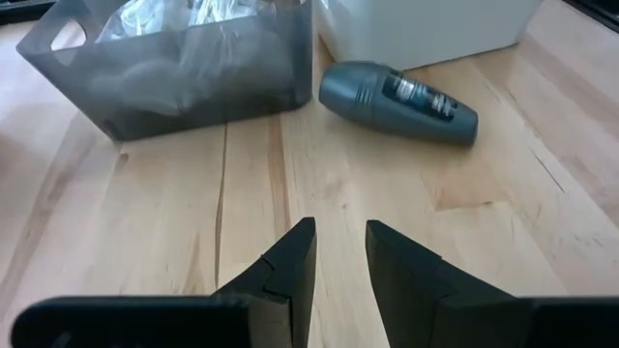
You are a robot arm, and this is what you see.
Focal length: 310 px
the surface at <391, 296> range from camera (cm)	8.1
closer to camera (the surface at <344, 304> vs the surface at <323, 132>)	surface at <344, 304>
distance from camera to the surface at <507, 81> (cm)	28.7
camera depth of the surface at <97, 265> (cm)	20.5
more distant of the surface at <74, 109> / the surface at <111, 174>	surface at <74, 109>
